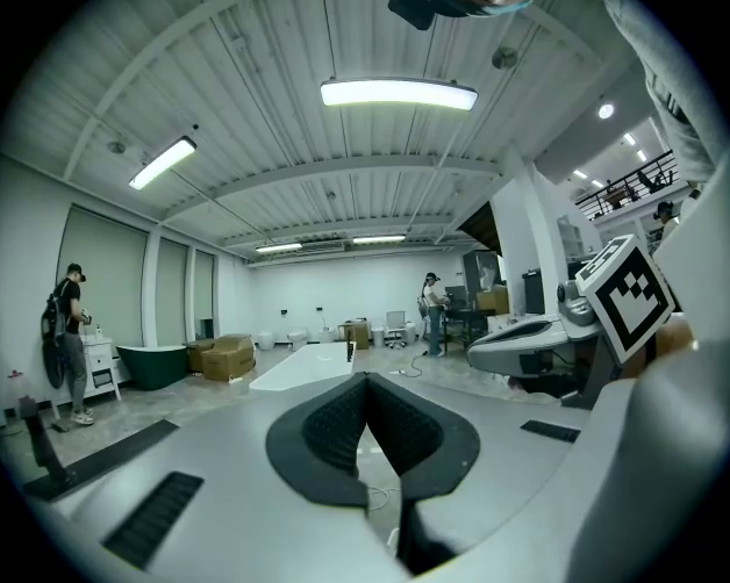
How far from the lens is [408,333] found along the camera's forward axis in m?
4.479

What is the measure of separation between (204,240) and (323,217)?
2.830m

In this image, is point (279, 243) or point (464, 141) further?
point (279, 243)

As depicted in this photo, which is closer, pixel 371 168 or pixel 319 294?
pixel 371 168

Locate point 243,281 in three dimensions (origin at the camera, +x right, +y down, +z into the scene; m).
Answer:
(-3.737, -0.293, 4.803)

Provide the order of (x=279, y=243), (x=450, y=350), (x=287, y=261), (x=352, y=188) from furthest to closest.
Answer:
(x=287, y=261) → (x=279, y=243) → (x=450, y=350) → (x=352, y=188)

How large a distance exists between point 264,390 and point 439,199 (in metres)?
3.821

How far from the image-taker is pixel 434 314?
321.4 centimetres

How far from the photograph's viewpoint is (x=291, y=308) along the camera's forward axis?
5151 millimetres

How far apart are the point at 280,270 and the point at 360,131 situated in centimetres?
466.3

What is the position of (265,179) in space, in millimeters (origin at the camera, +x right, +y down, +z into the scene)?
(-1307, -1474, 1900)

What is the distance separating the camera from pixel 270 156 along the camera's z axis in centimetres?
166.1

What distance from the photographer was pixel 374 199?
2.957 m

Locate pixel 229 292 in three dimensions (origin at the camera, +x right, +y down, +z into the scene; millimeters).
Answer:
(-3714, 29, 4152)

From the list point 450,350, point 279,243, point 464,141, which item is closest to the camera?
point 464,141

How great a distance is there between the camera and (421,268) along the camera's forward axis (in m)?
5.170

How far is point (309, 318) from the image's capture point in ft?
16.822

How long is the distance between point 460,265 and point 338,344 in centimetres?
461.6

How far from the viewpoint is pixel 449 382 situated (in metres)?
2.051

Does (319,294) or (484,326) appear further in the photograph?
(319,294)

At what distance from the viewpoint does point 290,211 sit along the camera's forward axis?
3.062 meters

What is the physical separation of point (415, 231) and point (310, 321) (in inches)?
154.29

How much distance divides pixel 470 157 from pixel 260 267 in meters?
6.009
